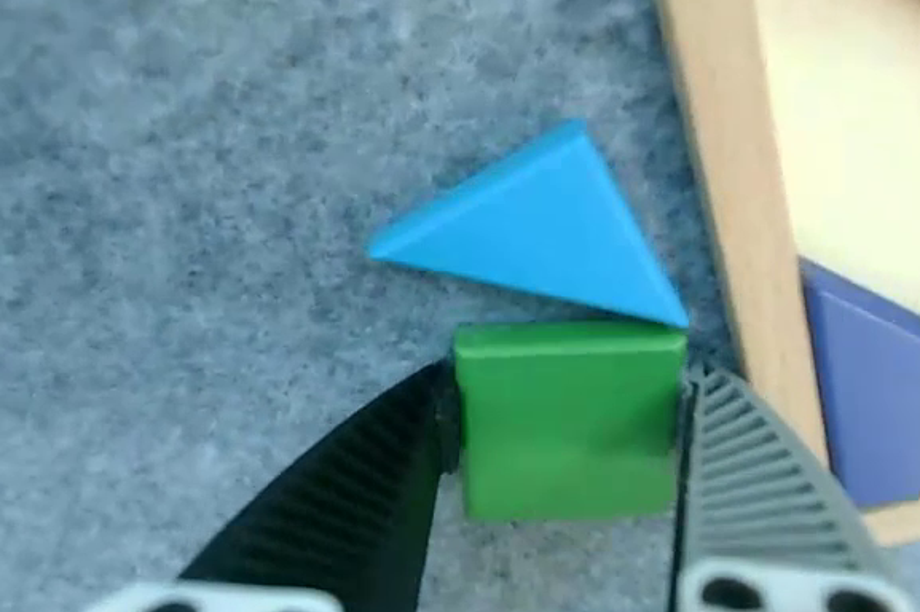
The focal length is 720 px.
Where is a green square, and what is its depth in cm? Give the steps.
Location: (568, 402)
Edge pixels: (465, 423), (675, 416)
Apparent size = sqrt((675 - 465)**2 + (423 - 416)**2) = 210 px
Actual size ~ 3.3 cm
Depth = focal length * actual size / apparent size = 720 * 3.3 / 210 = 11.3 cm
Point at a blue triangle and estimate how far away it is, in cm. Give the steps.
Location: (539, 223)
Edge pixels: (526, 291), (564, 123)
Apparent size = sqrt((564 - 526)**2 + (291 - 123)**2) = 172 px
Actual size ~ 2.4 cm
Depth = focal length * actual size / apparent size = 720 * 2.4 / 172 = 10.0 cm
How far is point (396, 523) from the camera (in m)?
0.091
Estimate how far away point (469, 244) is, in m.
0.098
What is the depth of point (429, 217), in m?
0.098
